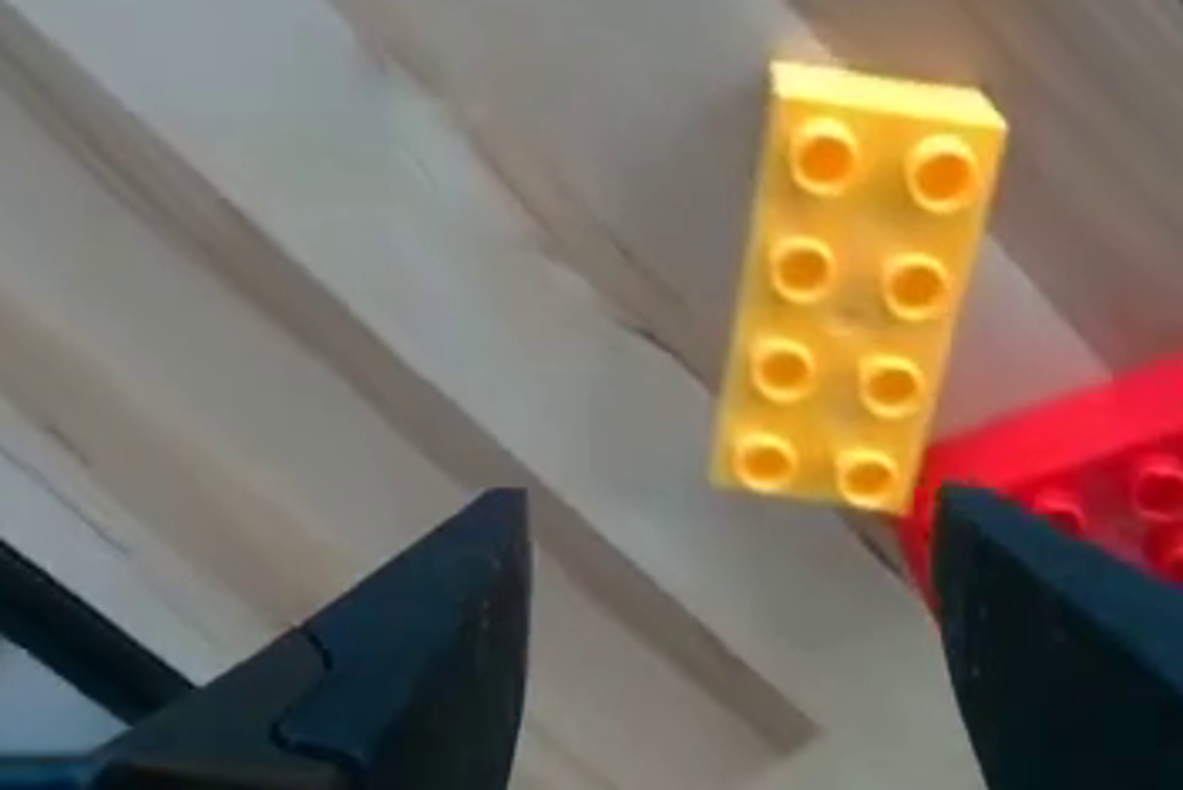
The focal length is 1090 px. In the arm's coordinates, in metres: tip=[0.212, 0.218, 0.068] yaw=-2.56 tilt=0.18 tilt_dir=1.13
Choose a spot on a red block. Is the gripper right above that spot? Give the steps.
Red block: pixel (1151, 475)
Going straight down, the gripper lands at: (773, 288)
Gap right in the image: about 0.061 m
Gap up in the image: about -0.028 m
Image right, in the arm's axes = (cos(yaw), sin(yaw)) = (cos(-2.56), sin(-2.56)) = (-0.836, -0.549)
Image up, in the arm's axes = (-sin(yaw), cos(yaw)) = (0.549, -0.836)
Move = gap right * image right + gap up * image up = 0.061 * (-0.836, -0.549) + (-0.028) * (0.549, -0.836) = (-0.066, -0.010) m
Target = tip + move = (0.212, 0.218) + (-0.066, -0.010) = (0.146, 0.208) m
Distance to move = sqrt((-0.066)^2 + (-0.010)^2) = 0.067 m
Lined up (within 0.02 m)? 0.067 >= 0.02, so no
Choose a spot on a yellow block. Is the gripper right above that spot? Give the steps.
Yellow block: pixel (865, 287)
Going straight down, the gripper lands at: (773, 288)
Gap right in the image: about 0.014 m
Gap up in the image: about 0.001 m
Image right, in the arm's axes = (cos(yaw), sin(yaw)) = (cos(-2.56), sin(-2.56)) = (-0.836, -0.549)
Image up, in the arm's axes = (-sin(yaw), cos(yaw)) = (0.549, -0.836)
Move = gap right * image right + gap up * image up = 0.014 * (-0.836, -0.549) + 0.001 * (0.549, -0.836) = (-0.011, -0.009) m
Target = tip + move = (0.212, 0.218) + (-0.011, -0.009) = (0.201, 0.209) m
Distance to move = sqrt((-0.011)^2 + (-0.009)^2) = 0.014 m
Lined up (within 0.02 m)? 0.014 < 0.02, so yes
